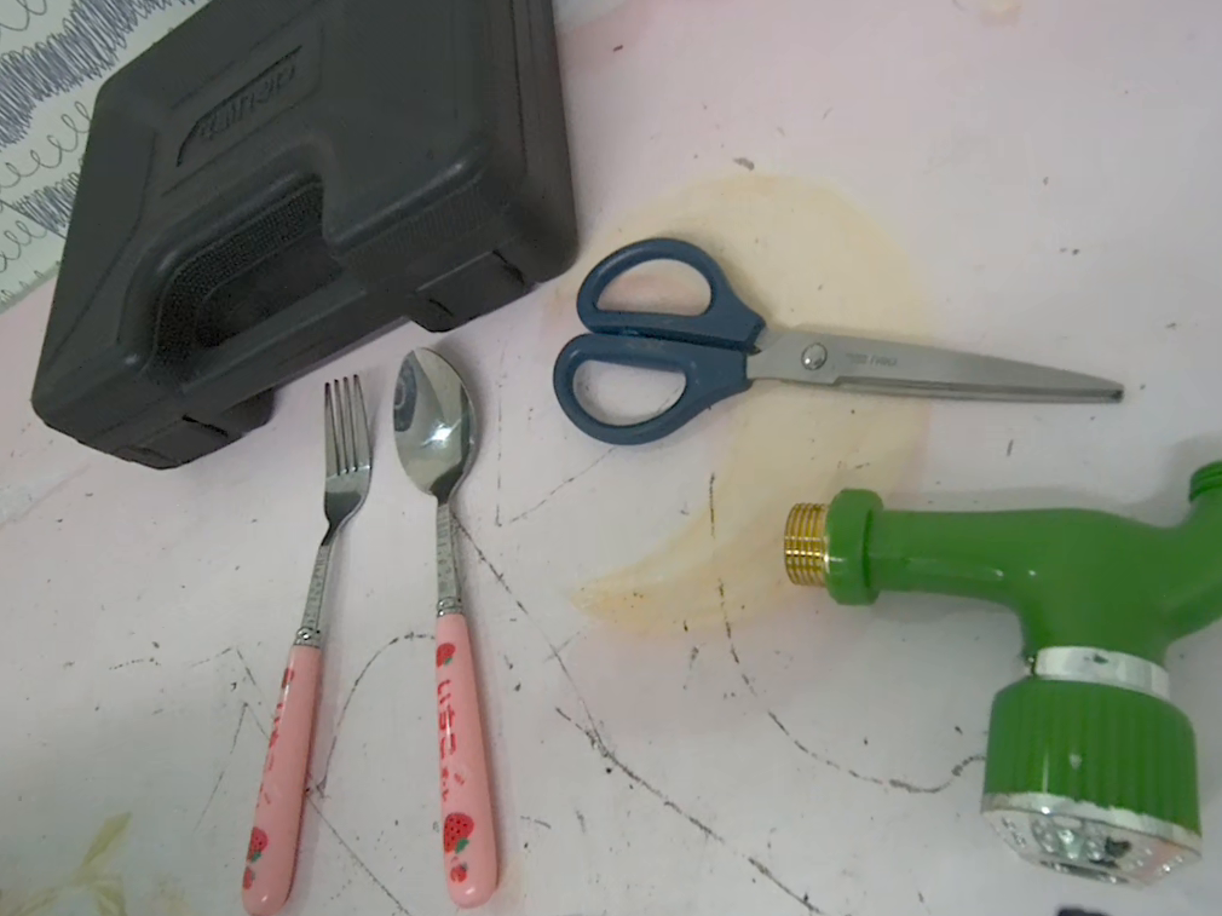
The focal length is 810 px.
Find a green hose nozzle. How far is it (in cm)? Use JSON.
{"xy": [1106, 583], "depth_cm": 16.9}
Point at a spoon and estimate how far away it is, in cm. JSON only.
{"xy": [428, 391], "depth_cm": 29.3}
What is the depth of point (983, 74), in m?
0.251
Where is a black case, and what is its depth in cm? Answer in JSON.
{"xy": [324, 179], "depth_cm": 28.1}
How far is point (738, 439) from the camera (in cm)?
24.8
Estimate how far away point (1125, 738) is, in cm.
15.1
